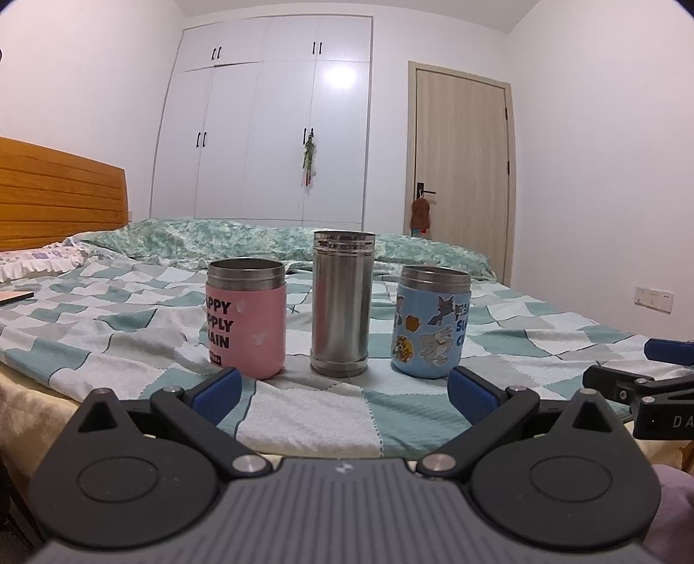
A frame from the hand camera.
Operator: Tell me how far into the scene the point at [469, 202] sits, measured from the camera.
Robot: Somewhere near 235.1 centimeters.
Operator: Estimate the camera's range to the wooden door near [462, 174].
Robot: 231.7 centimeters or so.
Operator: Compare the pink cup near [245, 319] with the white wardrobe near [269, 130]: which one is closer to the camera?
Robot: The closer one is the pink cup.
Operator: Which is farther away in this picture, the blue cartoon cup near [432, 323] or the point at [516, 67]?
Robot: The point at [516, 67] is further away.
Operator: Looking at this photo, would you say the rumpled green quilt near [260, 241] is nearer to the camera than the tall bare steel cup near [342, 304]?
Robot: Nope
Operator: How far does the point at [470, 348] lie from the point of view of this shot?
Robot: Somewhere near 43.6 centimeters.
